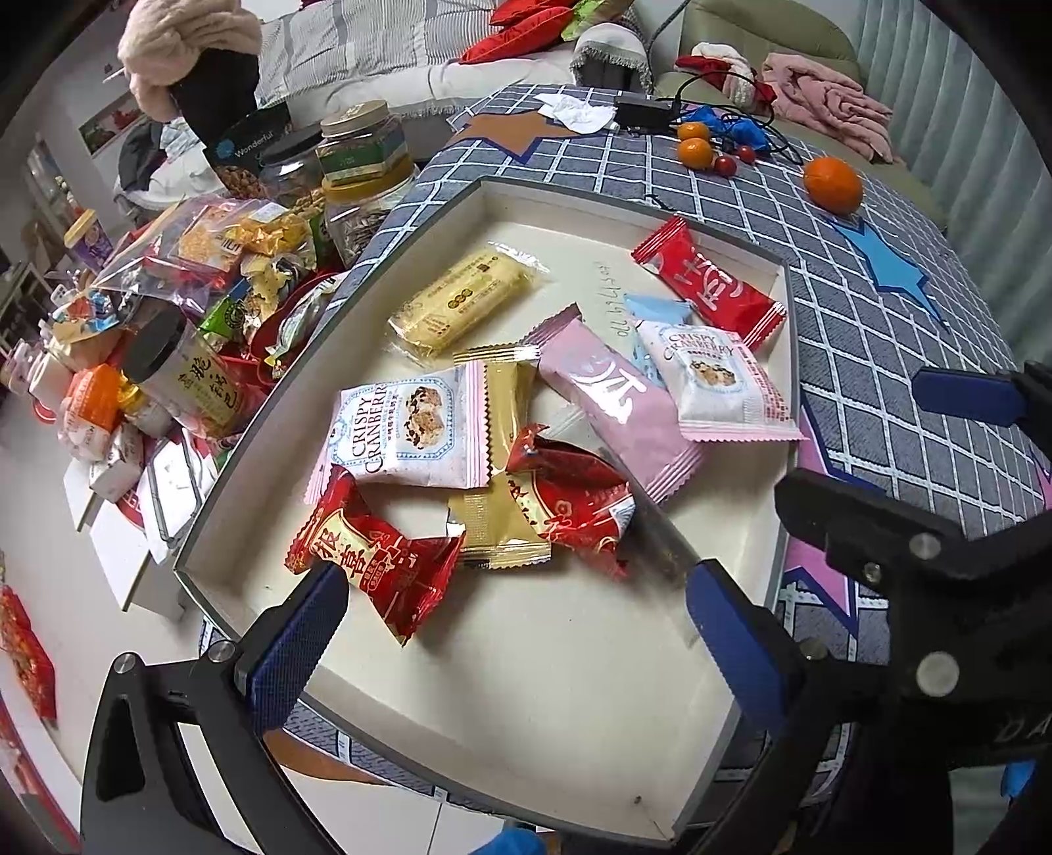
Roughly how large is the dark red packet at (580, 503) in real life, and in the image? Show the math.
Real size ≈ 4.1 cm
Opposite edges: (508, 461), (625, 529)
Size in the image = √((625 − 508)² + (529 − 461)²) = 135 px
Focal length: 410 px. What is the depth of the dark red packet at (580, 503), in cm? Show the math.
Depth = focal length × real size ÷ size in the image = 410 × 4.1 ÷ 135 = 12.5 cm
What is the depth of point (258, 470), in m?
0.151
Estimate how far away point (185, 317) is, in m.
0.298
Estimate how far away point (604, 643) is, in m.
0.132
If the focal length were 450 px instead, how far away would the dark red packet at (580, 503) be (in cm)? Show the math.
Depth = focal length × real size ÷ size in the image = 450 × 4.1 ÷ 135 = 13.7 cm
